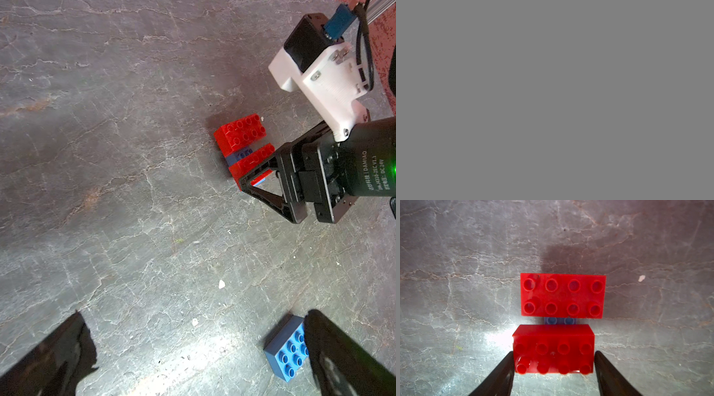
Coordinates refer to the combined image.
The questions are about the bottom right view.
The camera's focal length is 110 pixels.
How far does the camera sit from the flanked red brick at (553,335)? In inches, please. Roughly is fine. Number only. -> 3
I'm wondering whether the free red brick at (563,295) is less wide than 0.6 inches. -> No.
